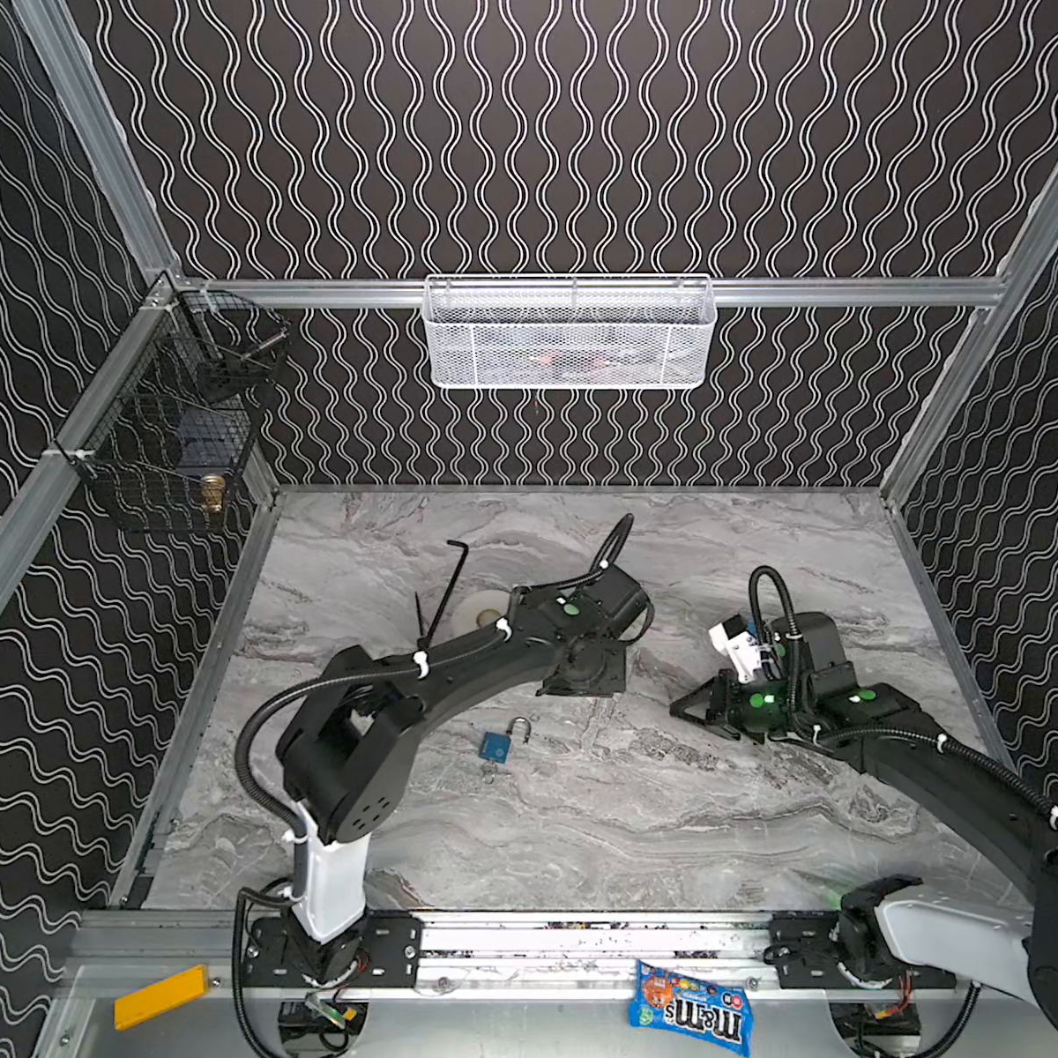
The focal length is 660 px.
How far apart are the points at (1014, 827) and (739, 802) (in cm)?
42.6
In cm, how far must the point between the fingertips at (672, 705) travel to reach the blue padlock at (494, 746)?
25.5
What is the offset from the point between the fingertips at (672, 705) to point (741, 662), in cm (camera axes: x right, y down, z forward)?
7.1, -6.3, -5.4
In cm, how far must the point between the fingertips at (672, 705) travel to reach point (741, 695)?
11.2
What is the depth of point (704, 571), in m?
1.11
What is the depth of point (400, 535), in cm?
115.2
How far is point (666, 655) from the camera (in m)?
1.01
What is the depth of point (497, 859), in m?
0.83
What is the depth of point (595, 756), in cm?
91.0
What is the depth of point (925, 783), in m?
0.55
